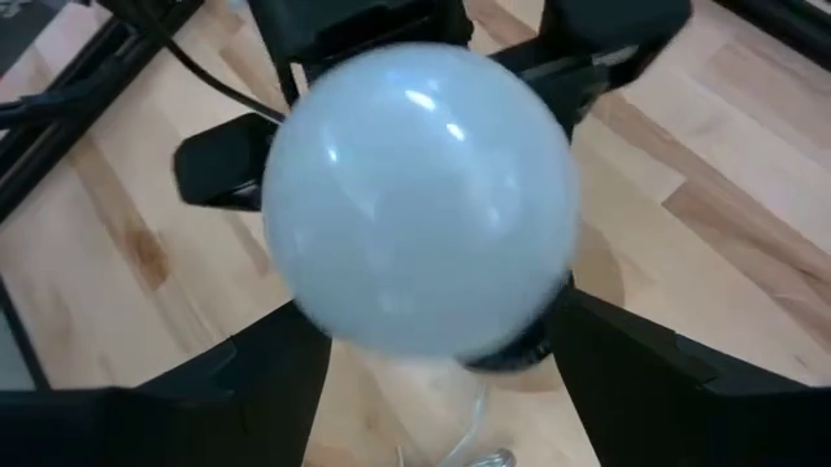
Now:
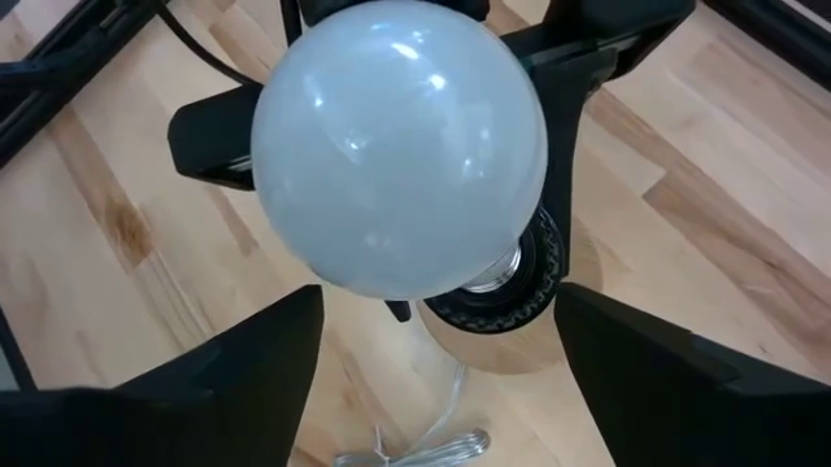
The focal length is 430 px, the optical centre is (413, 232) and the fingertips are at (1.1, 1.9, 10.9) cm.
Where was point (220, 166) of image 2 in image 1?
[224, 193]
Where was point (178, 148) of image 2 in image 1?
[183, 179]
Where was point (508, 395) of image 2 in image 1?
[533, 413]
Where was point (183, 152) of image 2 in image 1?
[188, 183]
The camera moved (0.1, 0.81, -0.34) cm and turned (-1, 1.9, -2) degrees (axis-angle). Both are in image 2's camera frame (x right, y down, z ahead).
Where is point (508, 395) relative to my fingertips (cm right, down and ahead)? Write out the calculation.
Same point in image 1: (533, 413)
Lens distortion: small, but the parallax is too slight for a reliable depth
Estimated depth ≈ 33.8 cm
Right of the camera = (x - centre x) * depth / focal length = (508 - 413) * 33.8 / 430 = 7.5 cm
Down from the camera = (y - centre y) * depth / focal length = (395 - 232) * 33.8 / 430 = 12.8 cm
From the fingertips = (right, down, depth) - fingertips = (7.5, 12.8, 33.8) - (1.1, 1.9, 10.9) = (6.4, 10.9, 22.9) cm
Between the fingers? no
